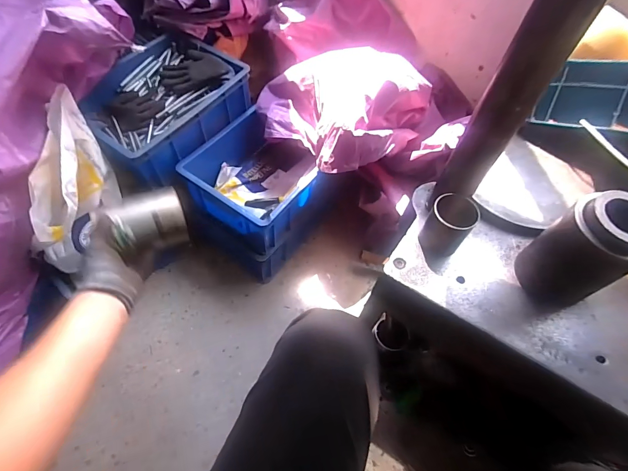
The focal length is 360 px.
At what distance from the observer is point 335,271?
1.084 m

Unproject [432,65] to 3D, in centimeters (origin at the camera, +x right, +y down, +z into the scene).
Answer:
(34.6, -49.6, 108.9)

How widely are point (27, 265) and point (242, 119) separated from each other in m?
0.638

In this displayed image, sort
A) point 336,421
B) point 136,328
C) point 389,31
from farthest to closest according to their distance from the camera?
point 389,31 > point 136,328 > point 336,421

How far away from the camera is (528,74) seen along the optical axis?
0.449 meters

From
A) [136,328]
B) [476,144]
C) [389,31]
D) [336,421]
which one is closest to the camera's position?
[336,421]

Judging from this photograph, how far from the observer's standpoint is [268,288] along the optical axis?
3.393ft

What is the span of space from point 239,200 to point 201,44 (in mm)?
452

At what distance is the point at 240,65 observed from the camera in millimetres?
969

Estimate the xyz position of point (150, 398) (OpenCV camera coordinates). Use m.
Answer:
(-0.400, 0.401, 0.857)

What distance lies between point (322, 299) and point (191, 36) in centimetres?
82.2

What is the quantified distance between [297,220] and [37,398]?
70.7 centimetres

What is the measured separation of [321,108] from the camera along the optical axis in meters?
0.874

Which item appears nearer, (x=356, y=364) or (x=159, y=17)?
(x=356, y=364)

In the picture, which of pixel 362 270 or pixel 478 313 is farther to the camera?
pixel 362 270

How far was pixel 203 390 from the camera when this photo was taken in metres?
0.879

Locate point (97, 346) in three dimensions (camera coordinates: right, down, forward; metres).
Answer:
(-0.263, 0.136, 0.426)

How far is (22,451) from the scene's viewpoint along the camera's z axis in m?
0.325

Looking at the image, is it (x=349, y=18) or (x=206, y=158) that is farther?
(x=349, y=18)

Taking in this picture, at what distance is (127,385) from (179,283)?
0.958ft

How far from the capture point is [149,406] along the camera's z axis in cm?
85.0

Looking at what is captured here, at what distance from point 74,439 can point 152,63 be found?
961 mm

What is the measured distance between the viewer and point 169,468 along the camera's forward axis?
0.795 m
